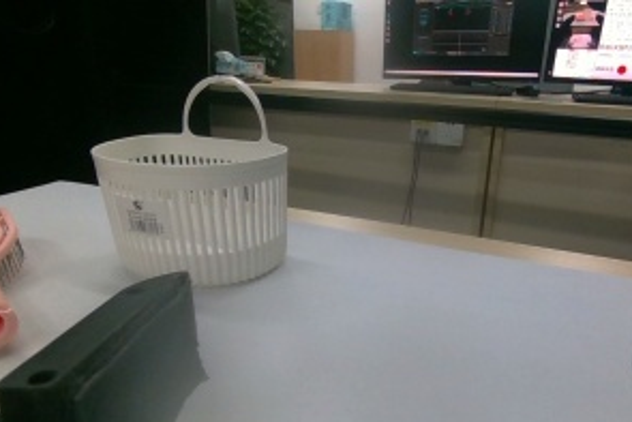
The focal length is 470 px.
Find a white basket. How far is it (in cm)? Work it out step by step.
Position in the image: (193, 189)
Endpoints: (108, 211), (286, 162)
Apparent size = √((286 - 108)² + (211 - 162)²) = 185 px
Real size ≈ 14.3 cm
Depth = focal length · real size / apparent size = 470 · 14.3 / 185 = 36.3 cm
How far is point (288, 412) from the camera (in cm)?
24.6
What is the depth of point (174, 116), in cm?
143.6
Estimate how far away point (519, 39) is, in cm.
165.4
